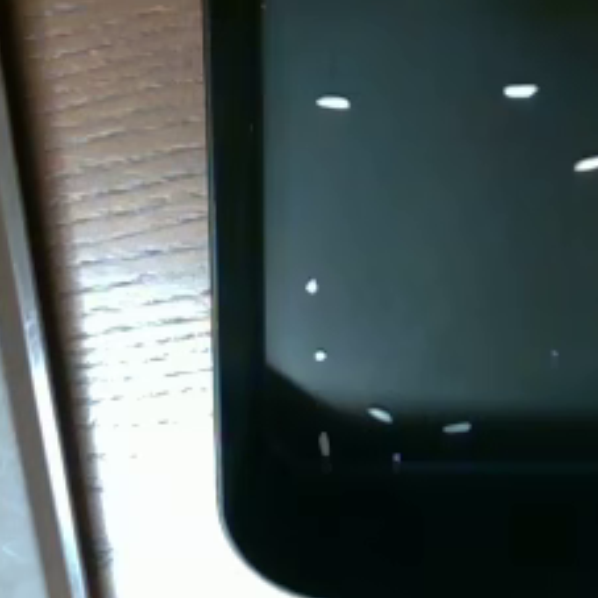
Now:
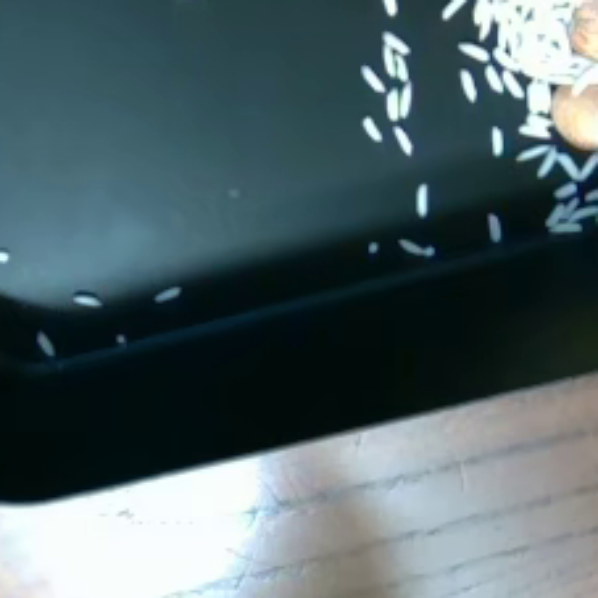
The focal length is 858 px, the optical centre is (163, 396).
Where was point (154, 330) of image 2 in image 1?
[430, 457]
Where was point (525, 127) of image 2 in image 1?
out of view
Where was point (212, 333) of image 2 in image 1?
[485, 473]
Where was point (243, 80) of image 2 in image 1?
out of view
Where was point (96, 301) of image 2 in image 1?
[387, 417]
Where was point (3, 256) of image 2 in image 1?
[320, 355]
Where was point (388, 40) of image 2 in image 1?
out of view
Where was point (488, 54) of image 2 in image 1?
out of view
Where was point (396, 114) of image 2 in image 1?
out of view
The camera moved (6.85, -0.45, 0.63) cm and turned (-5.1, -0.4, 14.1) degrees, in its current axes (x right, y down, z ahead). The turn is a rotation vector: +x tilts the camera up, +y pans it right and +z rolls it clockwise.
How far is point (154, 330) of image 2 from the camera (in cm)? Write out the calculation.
In image 1: (430, 457)
Lens distortion: small
Corrected for the turn = (430, 457) rotated by (5.1, 0.4, -14.1) degrees = (434, 314)
Disparity in x = 434 - 154 = 280 px
Pixels from centre = 434 - 163 = 271 px
Depth = (focal length * move right - pixels from centre * move ahead) / disparity = (858 * 6.85 - 271 * 0.63) / 280 = (5877.3 - 170.73) / 280 = 5706.57 / 280 = 20.4 cm
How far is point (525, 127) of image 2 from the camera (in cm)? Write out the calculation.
In image 1: out of view, so can't triangulate
Depth by eye: about 17.8 cm
